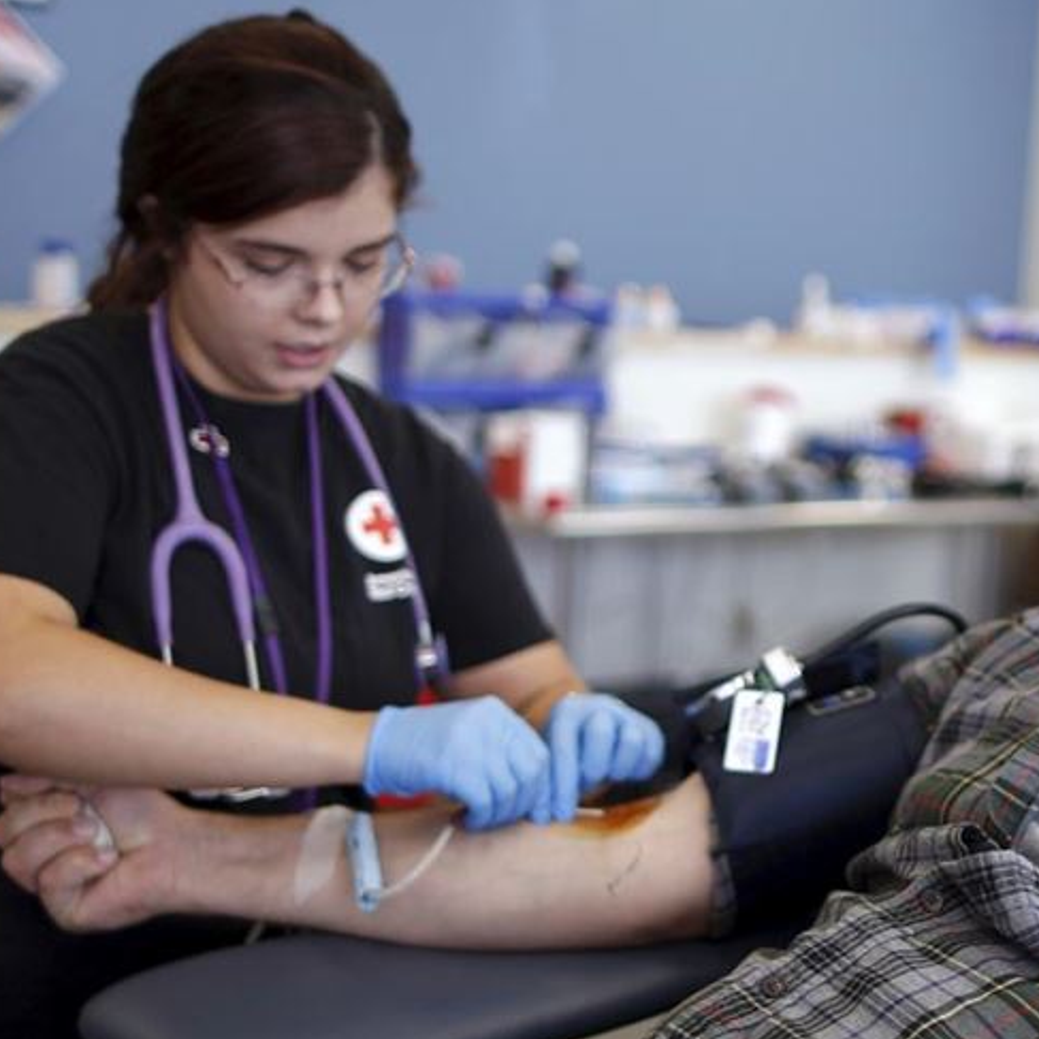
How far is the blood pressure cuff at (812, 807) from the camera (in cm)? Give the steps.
Edge pixels: (708, 804), (927, 739)
Real size ≈ 16.4 cm
Apparent size = √((927 − 708)² + (804 − 739)²) = 228 px
Focal length ≈ 2020 px
Depth = focal length × real size ÷ apparent size = 2020 × 16.4 ÷ 228 = 145.3 cm
